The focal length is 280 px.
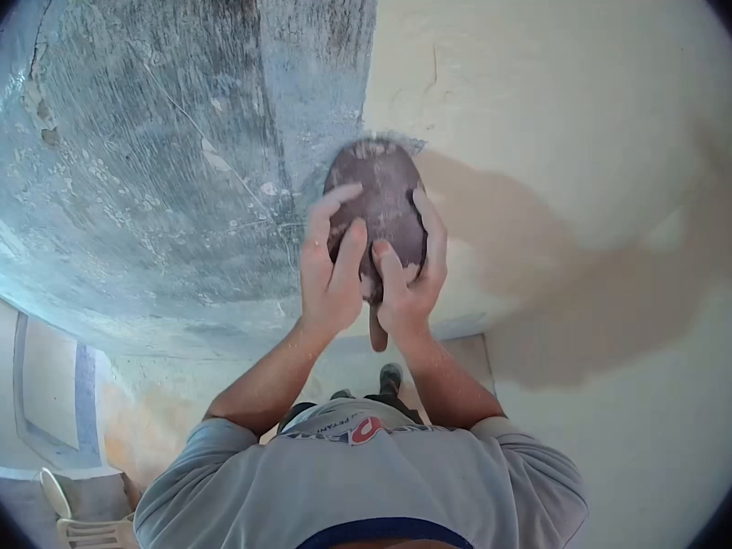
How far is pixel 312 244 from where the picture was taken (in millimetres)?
250

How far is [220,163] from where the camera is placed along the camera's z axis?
242 mm

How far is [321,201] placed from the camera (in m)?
0.243

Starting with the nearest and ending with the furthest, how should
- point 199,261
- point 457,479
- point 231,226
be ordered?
point 457,479 → point 231,226 → point 199,261

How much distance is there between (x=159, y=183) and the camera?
24.1cm

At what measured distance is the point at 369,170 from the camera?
25.4 centimetres

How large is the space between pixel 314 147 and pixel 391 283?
5.96 inches

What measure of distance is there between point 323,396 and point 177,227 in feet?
4.049

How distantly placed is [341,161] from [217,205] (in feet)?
0.557

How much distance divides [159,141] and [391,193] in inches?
9.41

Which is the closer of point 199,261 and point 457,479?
point 457,479

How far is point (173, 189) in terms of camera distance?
0.838 ft

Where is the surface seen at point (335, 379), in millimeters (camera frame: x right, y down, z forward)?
(-150, 528, 1333)

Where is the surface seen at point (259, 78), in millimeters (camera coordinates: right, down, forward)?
(-82, -151, 166)

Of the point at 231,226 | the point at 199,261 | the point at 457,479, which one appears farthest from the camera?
the point at 199,261

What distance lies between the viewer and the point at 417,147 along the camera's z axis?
0.261m

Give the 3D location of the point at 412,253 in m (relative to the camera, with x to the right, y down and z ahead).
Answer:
(0.048, -0.021, 0.285)

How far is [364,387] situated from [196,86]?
1.426m

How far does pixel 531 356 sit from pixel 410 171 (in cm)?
139.2

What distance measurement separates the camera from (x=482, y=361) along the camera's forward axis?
5.068ft

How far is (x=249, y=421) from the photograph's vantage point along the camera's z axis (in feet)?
1.044
